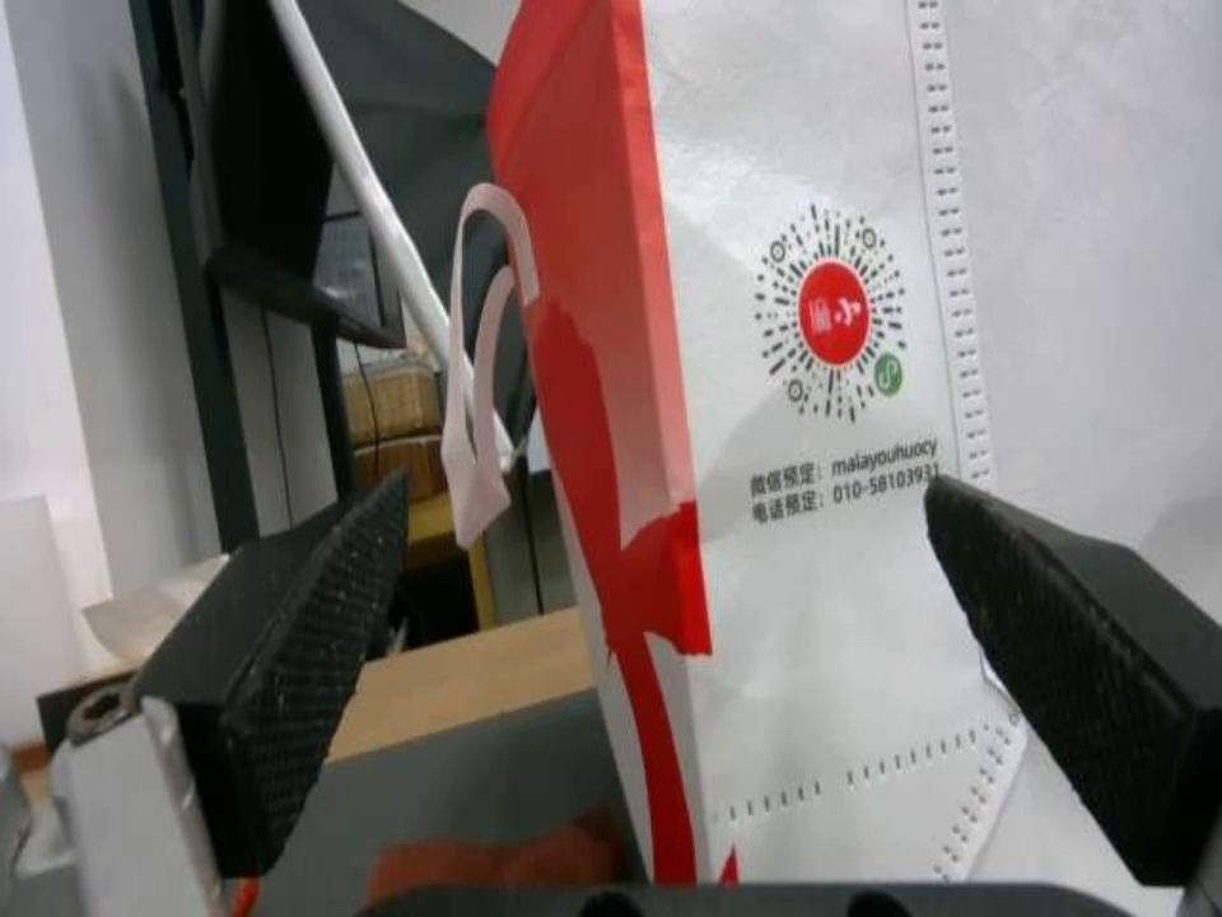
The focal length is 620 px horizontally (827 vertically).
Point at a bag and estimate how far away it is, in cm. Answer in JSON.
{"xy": [732, 176], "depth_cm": 17.6}
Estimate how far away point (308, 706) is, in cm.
8.3
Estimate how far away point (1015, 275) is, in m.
0.195
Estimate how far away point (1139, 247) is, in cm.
19.7
